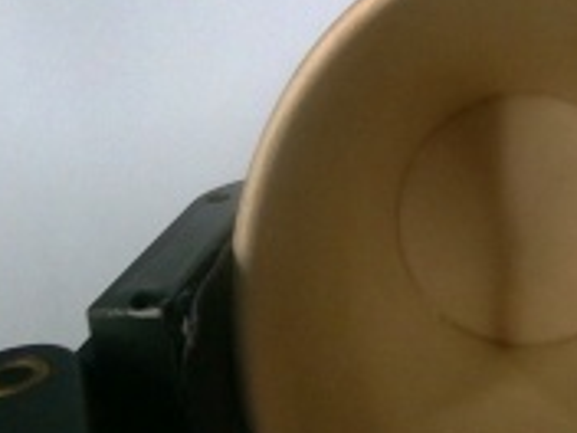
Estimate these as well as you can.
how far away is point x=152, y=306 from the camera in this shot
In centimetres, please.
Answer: around 7.1 centimetres
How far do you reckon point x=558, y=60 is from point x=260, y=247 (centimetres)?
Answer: around 5.7 centimetres
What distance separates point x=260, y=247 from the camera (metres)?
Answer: around 0.078 metres
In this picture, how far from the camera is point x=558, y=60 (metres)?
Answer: around 0.103 metres
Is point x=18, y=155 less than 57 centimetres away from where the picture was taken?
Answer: yes
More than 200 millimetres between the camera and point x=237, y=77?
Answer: yes
